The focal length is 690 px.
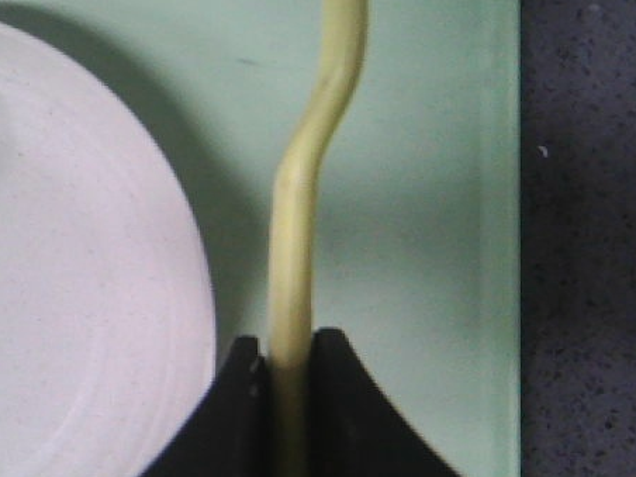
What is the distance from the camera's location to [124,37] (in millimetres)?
225

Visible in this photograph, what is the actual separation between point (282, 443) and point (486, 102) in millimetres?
146

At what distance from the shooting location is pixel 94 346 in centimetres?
22.1

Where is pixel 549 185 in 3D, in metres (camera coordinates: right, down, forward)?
(0.072, -0.017, 0.219)

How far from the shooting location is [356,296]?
8.69 inches

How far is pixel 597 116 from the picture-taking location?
0.717 feet

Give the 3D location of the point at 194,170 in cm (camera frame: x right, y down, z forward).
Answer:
(-4.0, -2.2, 22.4)

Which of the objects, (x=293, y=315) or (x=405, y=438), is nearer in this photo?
(x=405, y=438)

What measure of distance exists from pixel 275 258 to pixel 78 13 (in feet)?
0.513

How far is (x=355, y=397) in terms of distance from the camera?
0.092 metres

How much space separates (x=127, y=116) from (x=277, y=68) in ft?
0.174

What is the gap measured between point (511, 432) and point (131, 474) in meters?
0.115

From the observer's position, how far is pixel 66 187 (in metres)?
0.221

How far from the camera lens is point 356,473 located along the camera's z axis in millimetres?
76

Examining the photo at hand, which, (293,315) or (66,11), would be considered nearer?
(293,315)

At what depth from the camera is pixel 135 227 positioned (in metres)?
0.218

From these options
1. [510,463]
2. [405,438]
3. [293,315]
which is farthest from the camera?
[510,463]

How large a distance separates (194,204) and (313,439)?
0.438ft

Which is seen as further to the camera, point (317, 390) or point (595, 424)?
point (595, 424)

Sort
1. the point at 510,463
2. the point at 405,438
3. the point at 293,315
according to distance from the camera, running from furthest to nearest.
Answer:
the point at 510,463 > the point at 293,315 > the point at 405,438

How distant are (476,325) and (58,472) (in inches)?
5.47

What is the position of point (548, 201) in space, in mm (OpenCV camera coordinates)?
(71, -12, 219)

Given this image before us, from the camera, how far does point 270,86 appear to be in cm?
22.2
